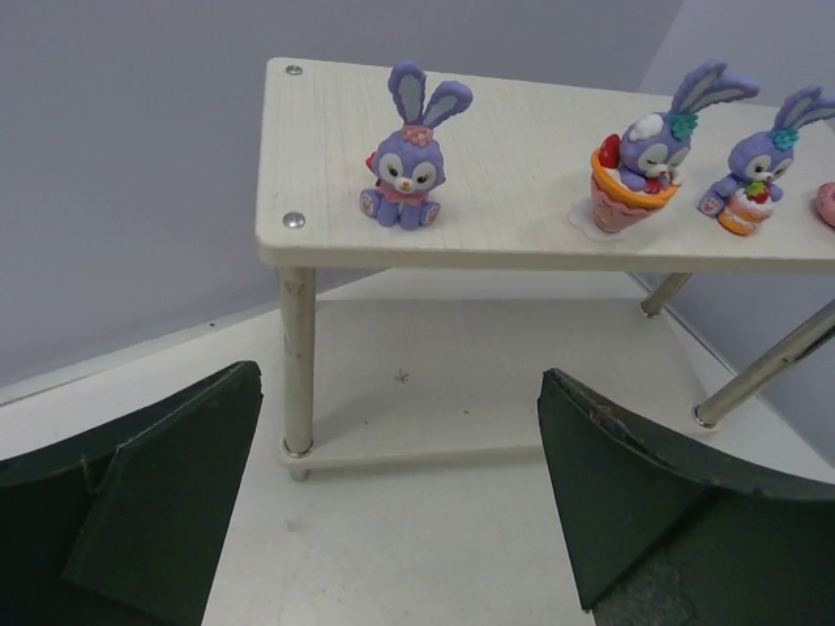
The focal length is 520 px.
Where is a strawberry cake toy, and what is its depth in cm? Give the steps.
Position in the image: (740, 201)
Edges: (743, 139), (788, 167)
Span in pixels = sqrt((788 - 743)^2 + (167 - 139)^2) = 53 px
Physical span: about 3.4 cm
Distance from the camera = focal length * physical span / span in pixels = 520 * 3.4 / 53 = 33.4 cm
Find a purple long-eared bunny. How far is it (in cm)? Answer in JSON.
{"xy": [656, 142], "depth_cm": 25.6}
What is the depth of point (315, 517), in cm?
51.6
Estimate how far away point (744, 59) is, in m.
0.643
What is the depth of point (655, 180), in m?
0.274
